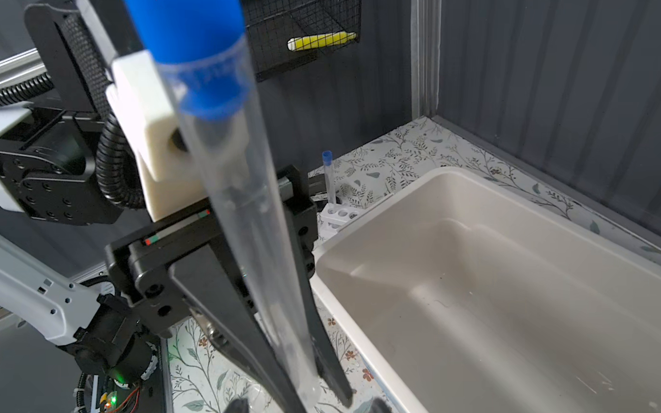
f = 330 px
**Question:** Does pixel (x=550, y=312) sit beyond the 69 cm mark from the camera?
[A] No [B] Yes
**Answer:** [A]

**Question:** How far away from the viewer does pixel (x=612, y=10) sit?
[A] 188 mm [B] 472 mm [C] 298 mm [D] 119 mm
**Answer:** [B]

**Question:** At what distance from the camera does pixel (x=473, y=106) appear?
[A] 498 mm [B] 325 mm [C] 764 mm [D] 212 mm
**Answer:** [C]

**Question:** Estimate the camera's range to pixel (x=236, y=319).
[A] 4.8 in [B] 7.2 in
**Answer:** [A]

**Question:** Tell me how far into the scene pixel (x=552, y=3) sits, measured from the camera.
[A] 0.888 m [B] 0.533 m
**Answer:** [B]

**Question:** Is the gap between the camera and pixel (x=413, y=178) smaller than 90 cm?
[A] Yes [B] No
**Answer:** [A]

